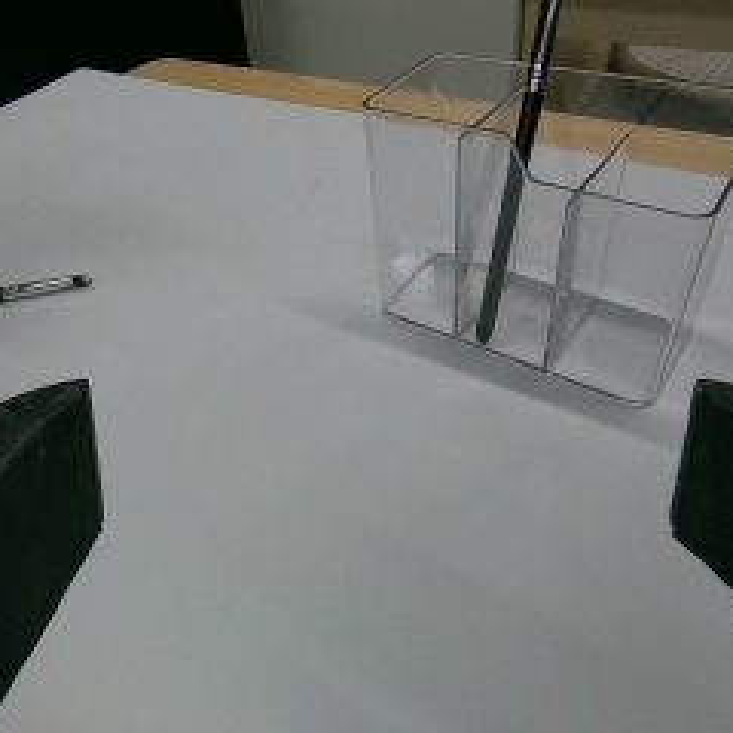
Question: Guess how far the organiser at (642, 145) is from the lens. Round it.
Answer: Approximately 25 cm.

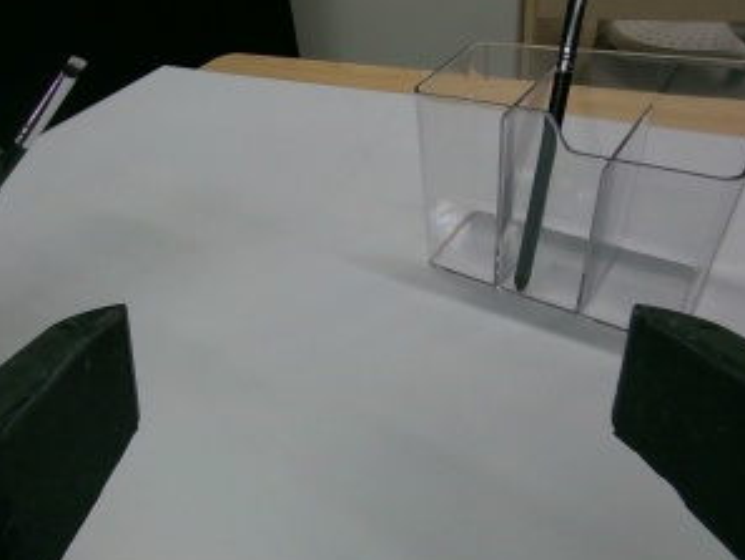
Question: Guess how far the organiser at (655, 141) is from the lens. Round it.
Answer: Approximately 24 cm.

